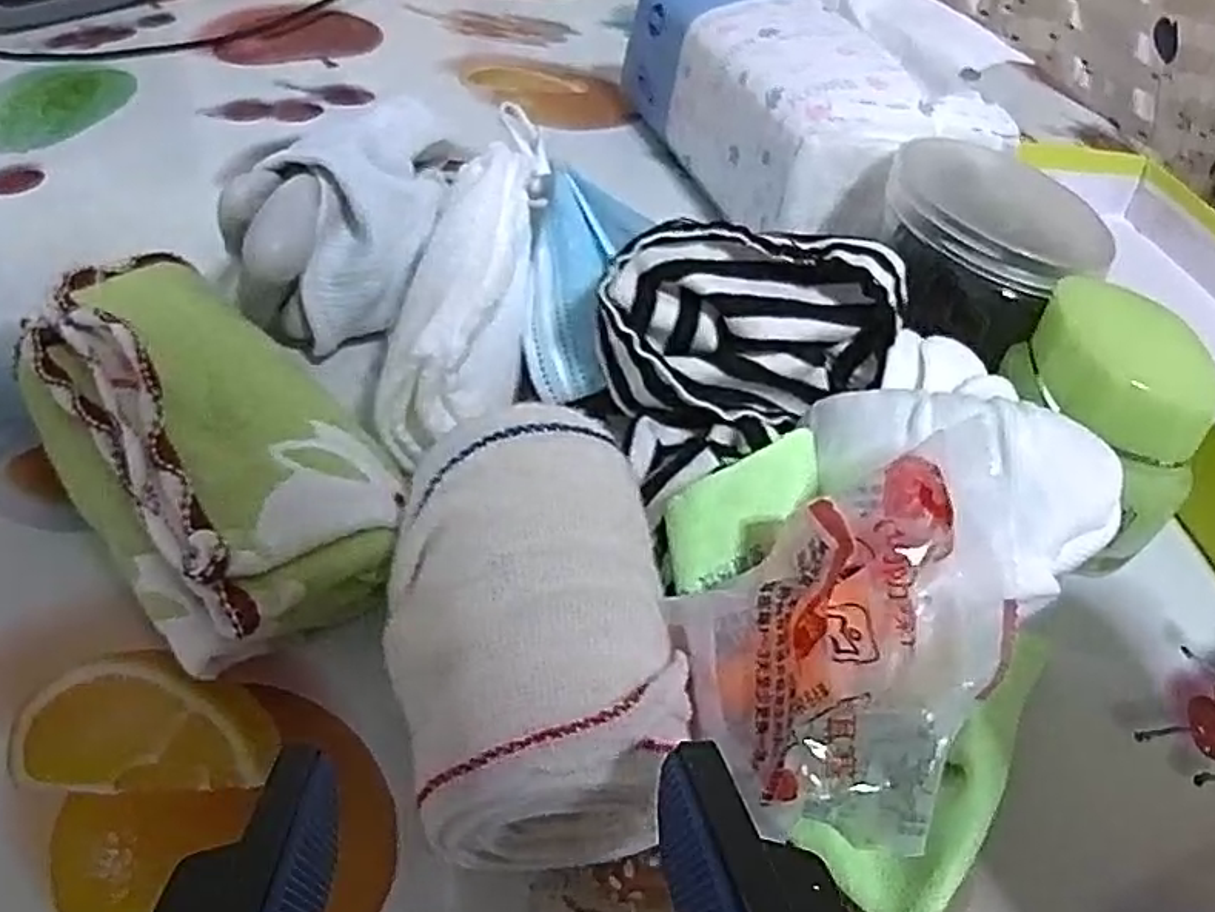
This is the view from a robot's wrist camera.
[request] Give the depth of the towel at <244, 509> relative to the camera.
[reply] The depth is 0.168 metres.
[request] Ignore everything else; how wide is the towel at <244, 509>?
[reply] The towel at <244, 509>: about 0.056 metres.
